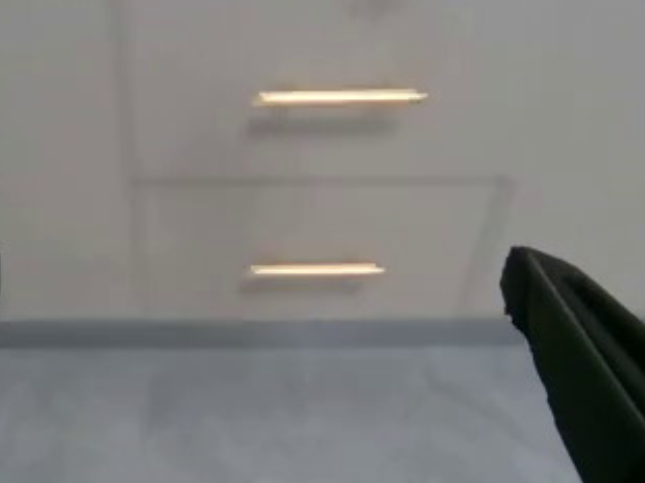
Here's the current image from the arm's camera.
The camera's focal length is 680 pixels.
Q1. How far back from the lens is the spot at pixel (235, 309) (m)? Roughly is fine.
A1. Around 0.83 metres

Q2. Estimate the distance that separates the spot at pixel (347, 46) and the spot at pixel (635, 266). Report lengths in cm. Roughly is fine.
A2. Around 48 centimetres

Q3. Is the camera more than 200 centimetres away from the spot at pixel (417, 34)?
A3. No

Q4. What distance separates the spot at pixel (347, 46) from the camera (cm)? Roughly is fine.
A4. Around 64 centimetres

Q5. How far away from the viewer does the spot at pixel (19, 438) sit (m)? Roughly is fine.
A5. Around 0.78 metres

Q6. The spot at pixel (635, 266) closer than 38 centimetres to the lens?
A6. No

